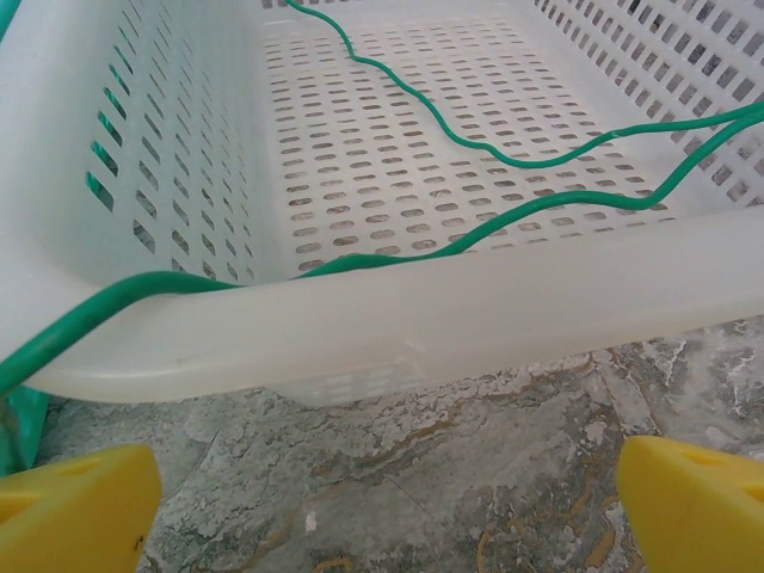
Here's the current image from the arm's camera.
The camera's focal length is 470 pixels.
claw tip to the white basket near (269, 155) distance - 178 mm.
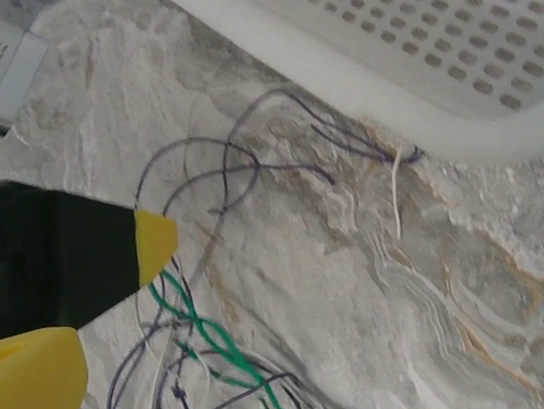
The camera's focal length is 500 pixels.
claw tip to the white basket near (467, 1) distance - 222 mm.
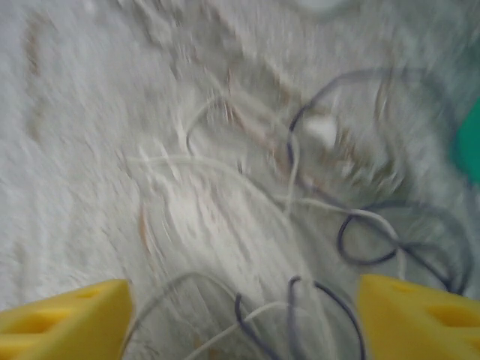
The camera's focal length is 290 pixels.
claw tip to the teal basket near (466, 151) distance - 130 mm.
